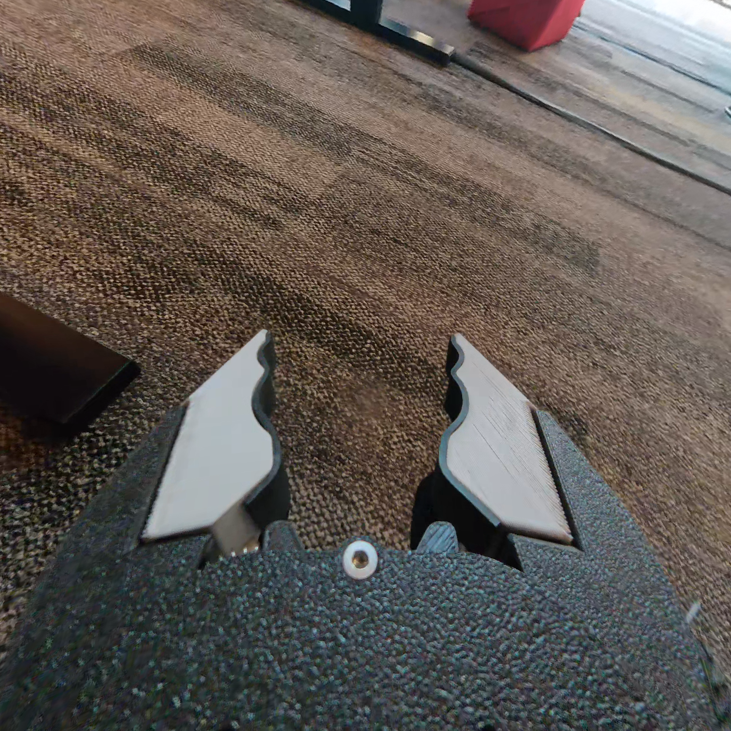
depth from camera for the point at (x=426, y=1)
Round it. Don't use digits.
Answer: forty-six inches
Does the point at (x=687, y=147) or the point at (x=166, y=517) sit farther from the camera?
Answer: the point at (x=687, y=147)
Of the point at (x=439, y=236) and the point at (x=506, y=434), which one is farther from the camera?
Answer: the point at (x=439, y=236)
